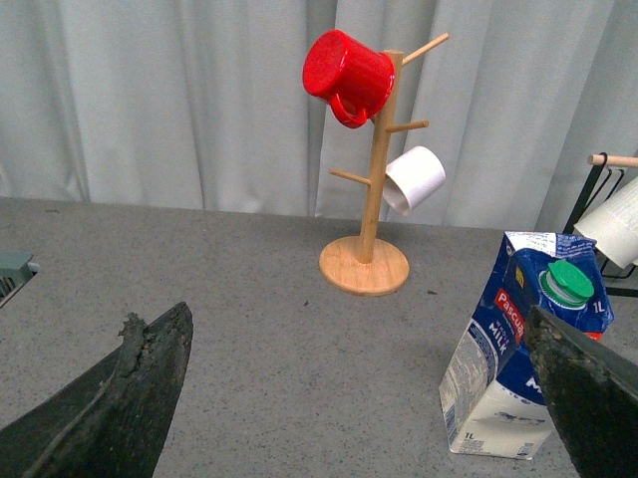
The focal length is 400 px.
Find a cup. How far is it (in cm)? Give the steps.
Pixel: (415, 174)
Endpoints: (386, 199), (436, 156)
Apparent span = √((436 − 386)² + (199 − 156)²) = 66 px
Physical span ≈ 8.6 cm
Distance from the camera = focal length × physical span ÷ apparent span = 400 × 8.6 ÷ 66 = 52.1 cm
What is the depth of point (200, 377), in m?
0.414
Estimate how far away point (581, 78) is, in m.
0.564
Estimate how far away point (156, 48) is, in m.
0.565
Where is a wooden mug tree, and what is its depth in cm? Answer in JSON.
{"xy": [362, 264], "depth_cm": 57.6}
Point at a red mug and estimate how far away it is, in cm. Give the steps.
Pixel: (346, 74)
Endpoints: (306, 59), (385, 100)
Apparent span = √((385 − 306)² + (100 − 59)²) = 89 px
Physical span ≈ 9.1 cm
Distance from the camera = focal length × physical span ÷ apparent span = 400 × 9.1 ÷ 89 = 40.9 cm
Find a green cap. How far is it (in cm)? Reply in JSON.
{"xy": [565, 284], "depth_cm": 25.7}
